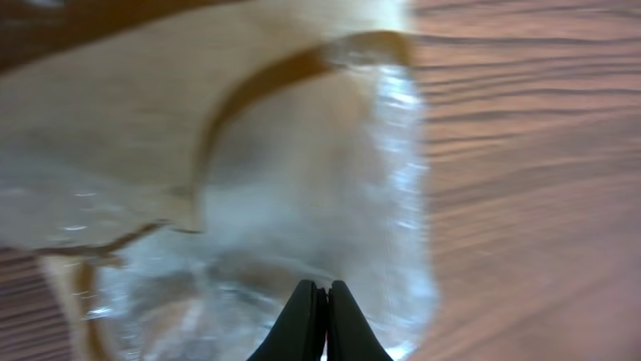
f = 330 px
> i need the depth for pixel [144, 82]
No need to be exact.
4 in.
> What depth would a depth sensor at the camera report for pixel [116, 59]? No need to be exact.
4 in.
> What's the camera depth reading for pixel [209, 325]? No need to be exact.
5 in.
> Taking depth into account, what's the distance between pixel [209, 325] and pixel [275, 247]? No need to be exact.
2 in.
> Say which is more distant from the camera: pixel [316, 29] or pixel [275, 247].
Pixel [275, 247].
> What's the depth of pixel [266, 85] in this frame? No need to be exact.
5 in.
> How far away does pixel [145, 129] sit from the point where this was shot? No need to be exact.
4 in.
